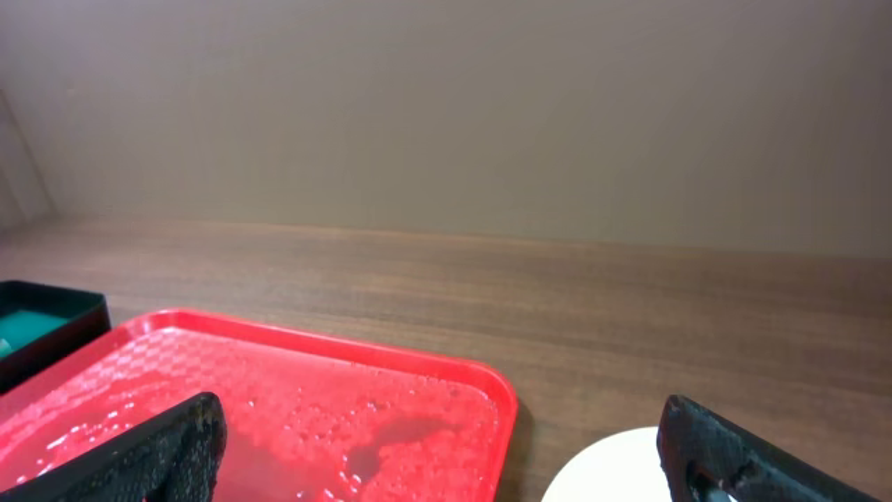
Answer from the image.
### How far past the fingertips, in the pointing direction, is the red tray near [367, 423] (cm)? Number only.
18.0

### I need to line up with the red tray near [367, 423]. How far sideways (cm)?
5.7 left

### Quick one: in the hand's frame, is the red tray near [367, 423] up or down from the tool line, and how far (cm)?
18.6 down

